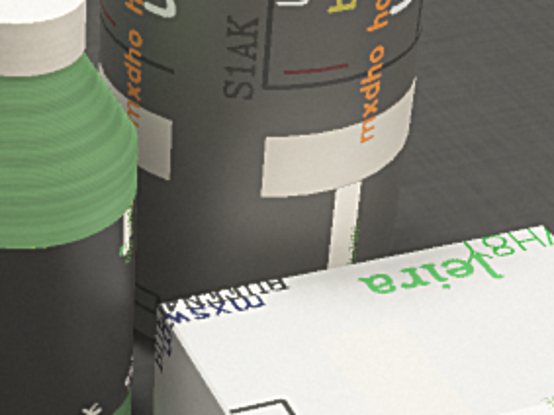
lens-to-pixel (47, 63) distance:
0.363 meters
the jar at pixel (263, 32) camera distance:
0.398 meters
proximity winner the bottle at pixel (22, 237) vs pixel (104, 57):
The bottle at pixel (22, 237)
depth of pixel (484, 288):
0.430 meters
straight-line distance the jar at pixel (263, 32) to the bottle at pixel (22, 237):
0.077 meters
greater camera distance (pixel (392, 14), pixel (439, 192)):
Pixel (439, 192)
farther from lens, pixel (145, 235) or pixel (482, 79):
Pixel (482, 79)
